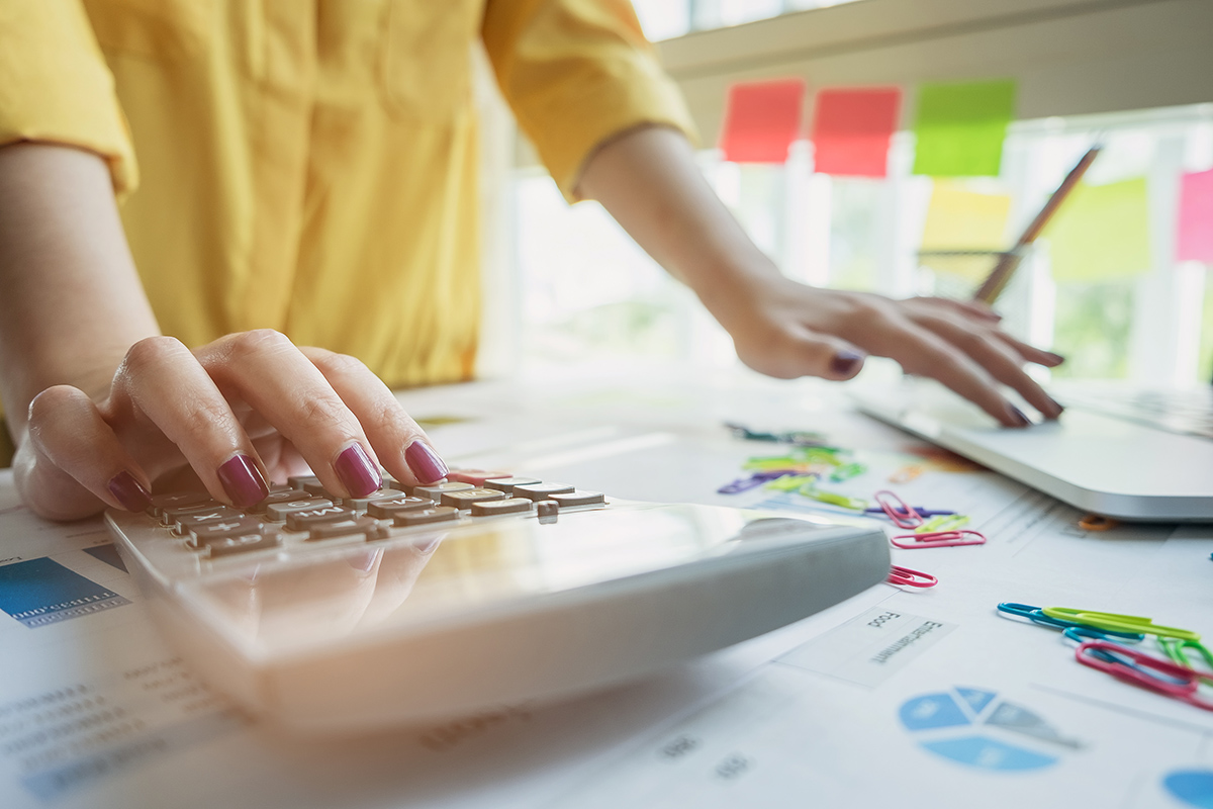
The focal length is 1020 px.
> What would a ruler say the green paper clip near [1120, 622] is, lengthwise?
about 3.6 centimeters
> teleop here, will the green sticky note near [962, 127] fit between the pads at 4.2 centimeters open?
no
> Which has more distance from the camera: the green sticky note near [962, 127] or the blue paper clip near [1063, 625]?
the green sticky note
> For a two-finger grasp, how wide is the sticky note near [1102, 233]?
about 8.1 centimeters
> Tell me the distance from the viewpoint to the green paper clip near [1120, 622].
about 22.7 centimeters
